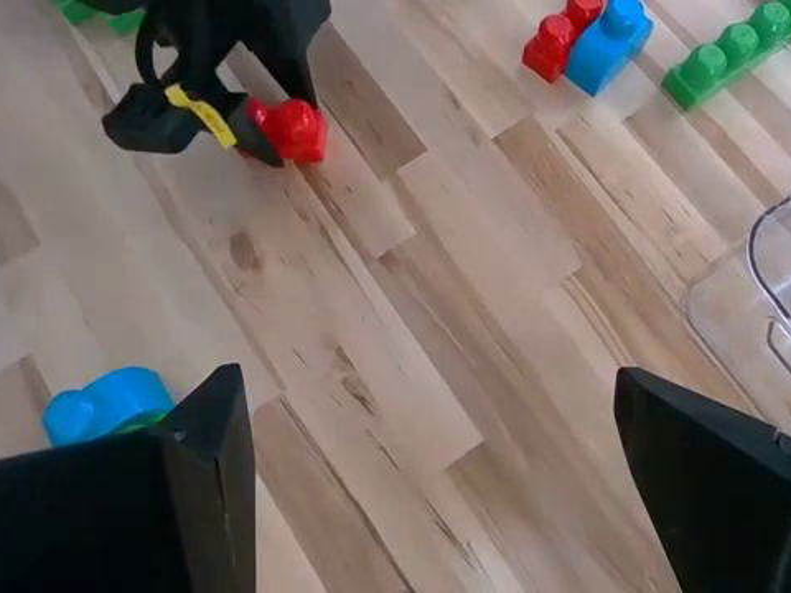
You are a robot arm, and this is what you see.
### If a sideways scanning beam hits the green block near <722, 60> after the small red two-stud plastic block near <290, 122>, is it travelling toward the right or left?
right

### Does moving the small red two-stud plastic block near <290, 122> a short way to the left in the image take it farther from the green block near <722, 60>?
yes

